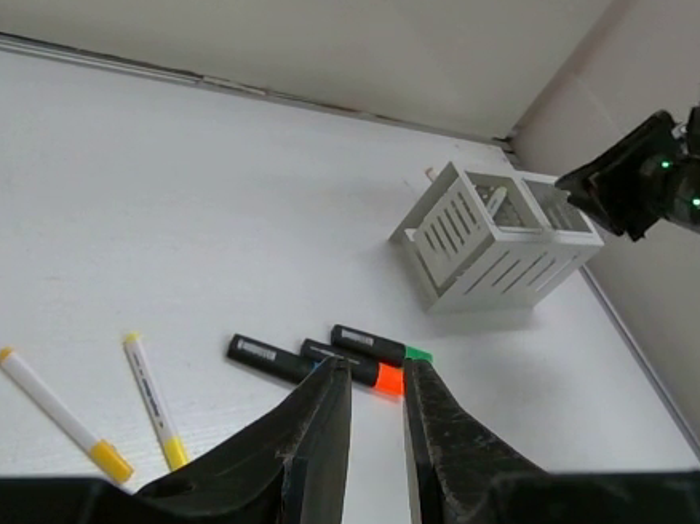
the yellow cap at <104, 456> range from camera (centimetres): 41.5
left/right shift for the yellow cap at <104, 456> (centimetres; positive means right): -19.1
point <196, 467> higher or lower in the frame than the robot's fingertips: lower
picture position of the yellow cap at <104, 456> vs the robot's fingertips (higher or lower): lower
